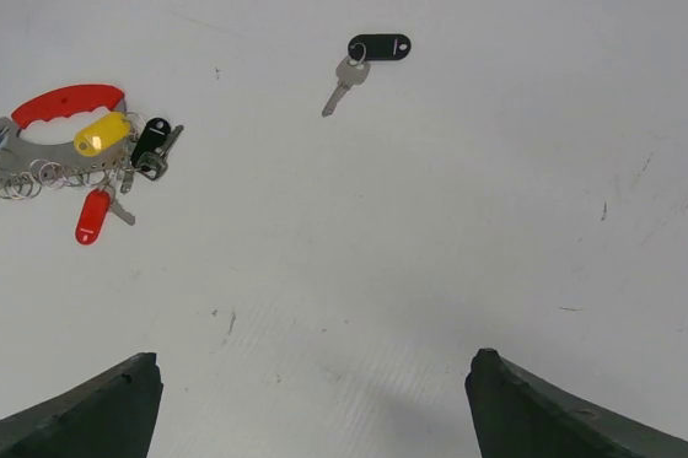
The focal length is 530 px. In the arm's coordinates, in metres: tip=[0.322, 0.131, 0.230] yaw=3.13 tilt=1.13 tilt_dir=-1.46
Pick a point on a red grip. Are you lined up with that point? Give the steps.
Red grip: pixel (76, 98)
Spot straight below the gripper: (403, 399)
Offset right in the picture ≈ -0.282 m
Offset up in the picture ≈ 0.274 m
Picture right, in the arm's axes = (cos(yaw), sin(yaw)) = (cos(3.13), sin(3.13)) = (-1.000, 0.012)
Picture up, in the arm's axes = (-sin(yaw), cos(yaw)) = (-0.012, -1.000)
Move = offset right * picture right + offset up * picture up = -0.282 * (-1.000, 0.012) + 0.274 * (-0.012, -1.000) = (0.279, -0.277) m
Target = tip + move = (0.322, 0.131) + (0.279, -0.277) = (0.601, -0.146) m
Distance to move = sqrt(0.279^2 + (-0.277)^2) = 0.393 m
Lined up (within 0.02 m)? 0.393 >= 0.02, so no
